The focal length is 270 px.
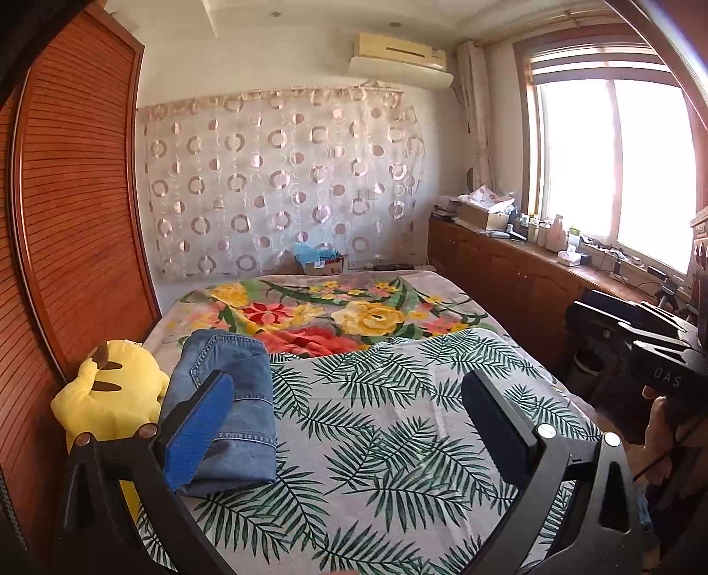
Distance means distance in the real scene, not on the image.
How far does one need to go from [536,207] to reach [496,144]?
59.5 centimetres

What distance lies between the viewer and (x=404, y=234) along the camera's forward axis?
2.187 metres

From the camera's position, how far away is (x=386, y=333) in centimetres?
101.8

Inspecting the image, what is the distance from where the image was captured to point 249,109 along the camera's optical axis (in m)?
1.562

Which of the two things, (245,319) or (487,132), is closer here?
(245,319)

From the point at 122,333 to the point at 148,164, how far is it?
1.473 meters

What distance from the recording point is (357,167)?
6.318 ft

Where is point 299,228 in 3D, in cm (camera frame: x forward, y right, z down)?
(199.6, -40.7, -44.7)

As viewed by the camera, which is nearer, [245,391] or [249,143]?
[245,391]

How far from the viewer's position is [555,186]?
4.623 feet

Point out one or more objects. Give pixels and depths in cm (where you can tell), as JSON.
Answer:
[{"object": "yellow plush toy", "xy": [110, 389]}, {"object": "floral blanket", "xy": [344, 310], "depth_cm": 119.8}, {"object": "palm-leaf sheet", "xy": [376, 465], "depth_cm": 27.9}, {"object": "folded pants", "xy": [247, 420], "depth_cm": 27.9}, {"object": "wooden wardrobe", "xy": [79, 221]}, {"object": "bed", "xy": [398, 442], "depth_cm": 31.0}]

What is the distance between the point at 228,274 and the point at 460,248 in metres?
1.751

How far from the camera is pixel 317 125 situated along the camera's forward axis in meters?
1.741

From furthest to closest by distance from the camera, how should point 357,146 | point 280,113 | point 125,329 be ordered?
point 357,146 > point 280,113 > point 125,329

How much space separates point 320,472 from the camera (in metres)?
0.268

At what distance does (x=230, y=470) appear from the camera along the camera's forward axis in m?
0.214

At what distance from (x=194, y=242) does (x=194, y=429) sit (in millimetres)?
2081

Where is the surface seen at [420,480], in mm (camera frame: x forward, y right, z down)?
(254, 80, 224)
